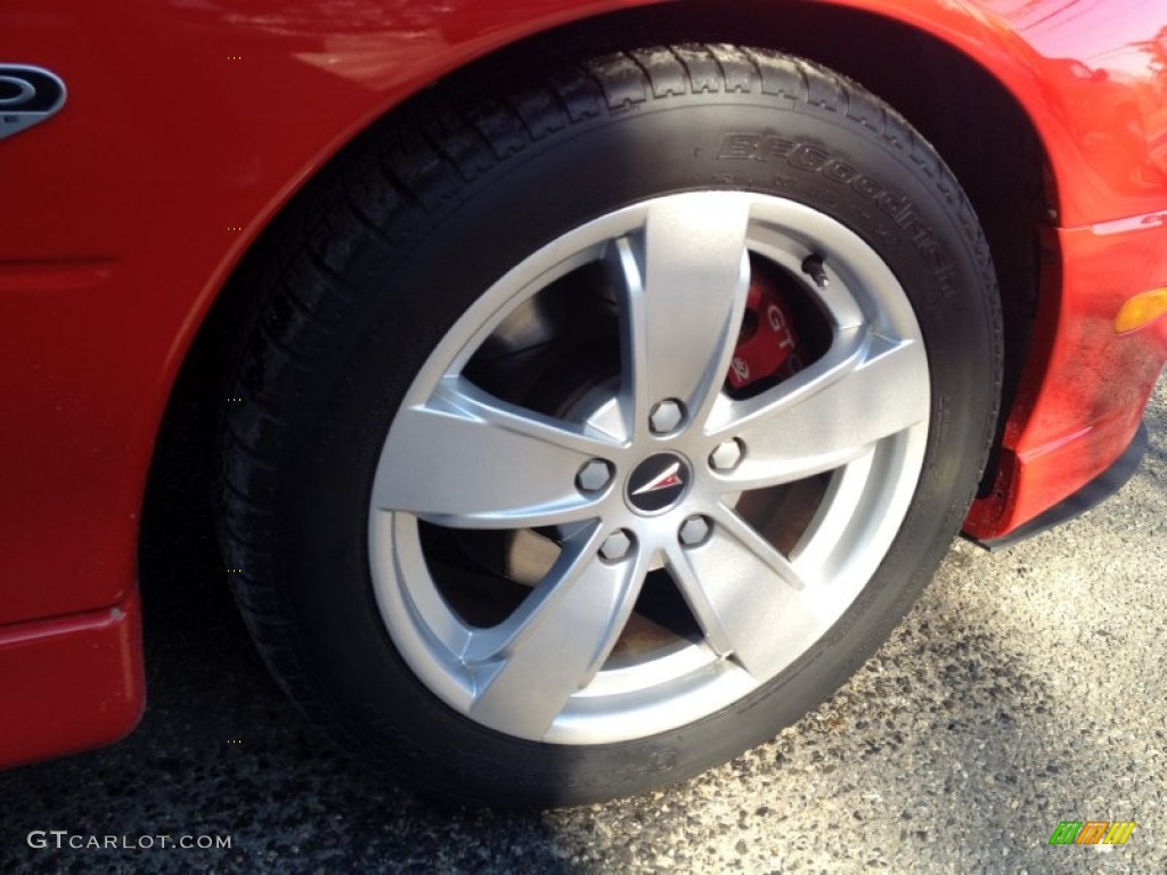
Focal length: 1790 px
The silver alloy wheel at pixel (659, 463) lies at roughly one hundred thirty-seven centimetres from the camera.
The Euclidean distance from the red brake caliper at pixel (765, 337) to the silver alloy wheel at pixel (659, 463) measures nineteen centimetres.
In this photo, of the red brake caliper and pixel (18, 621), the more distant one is the red brake caliper.
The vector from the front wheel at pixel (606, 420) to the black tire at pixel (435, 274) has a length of twenty-one centimetres.
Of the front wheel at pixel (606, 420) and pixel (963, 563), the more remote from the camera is pixel (963, 563).
